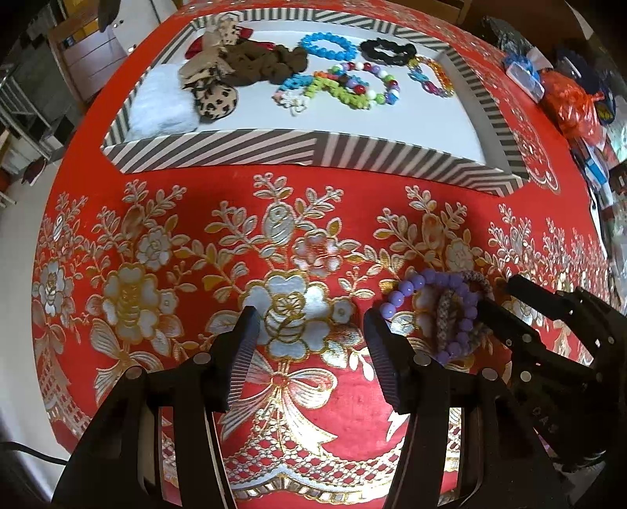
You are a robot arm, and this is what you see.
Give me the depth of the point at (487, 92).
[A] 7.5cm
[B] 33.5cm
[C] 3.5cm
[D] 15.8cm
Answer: D
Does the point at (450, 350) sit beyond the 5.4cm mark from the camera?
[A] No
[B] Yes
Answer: B
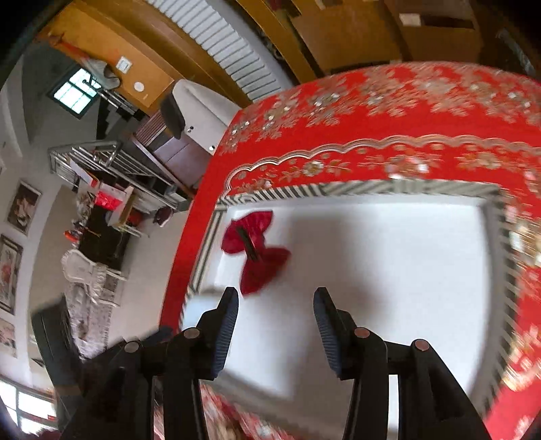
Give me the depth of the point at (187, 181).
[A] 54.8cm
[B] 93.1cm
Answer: B
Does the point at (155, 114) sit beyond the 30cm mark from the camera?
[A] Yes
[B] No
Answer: A
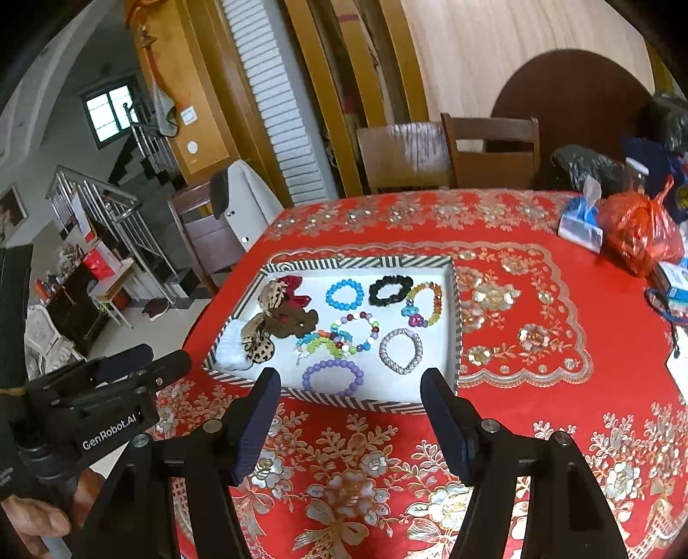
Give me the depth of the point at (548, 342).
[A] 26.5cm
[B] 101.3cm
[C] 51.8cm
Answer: A
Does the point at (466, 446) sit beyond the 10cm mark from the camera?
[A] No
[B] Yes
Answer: A
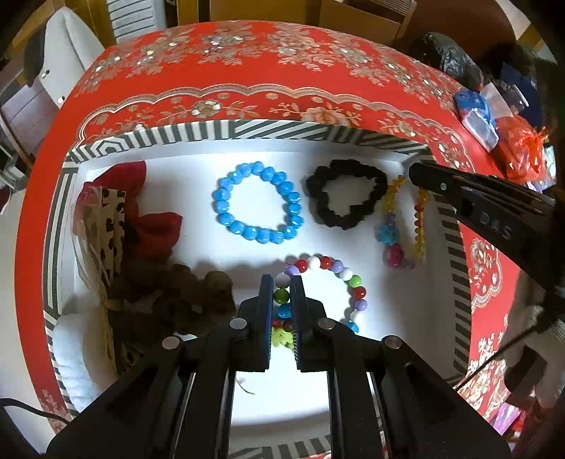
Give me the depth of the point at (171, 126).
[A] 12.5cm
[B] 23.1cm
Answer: A
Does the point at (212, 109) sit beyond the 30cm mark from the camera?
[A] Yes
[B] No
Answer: B
